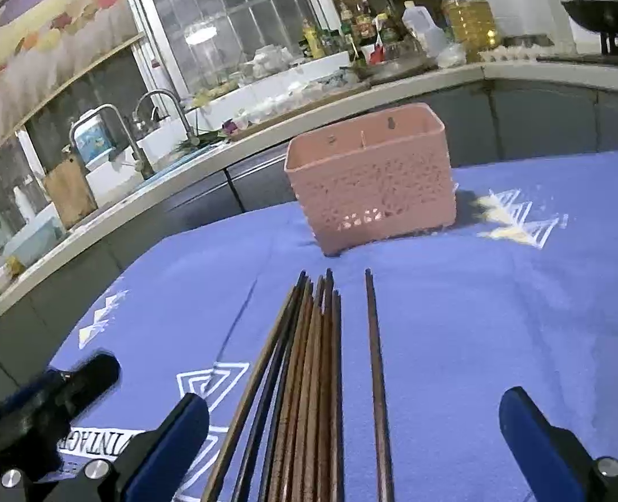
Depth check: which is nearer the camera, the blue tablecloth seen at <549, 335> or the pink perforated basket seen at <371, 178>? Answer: It's the blue tablecloth.
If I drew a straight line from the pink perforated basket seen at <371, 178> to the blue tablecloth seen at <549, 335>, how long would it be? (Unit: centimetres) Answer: About 21.7 centimetres, straight-line.
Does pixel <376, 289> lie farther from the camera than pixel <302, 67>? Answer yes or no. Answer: No.
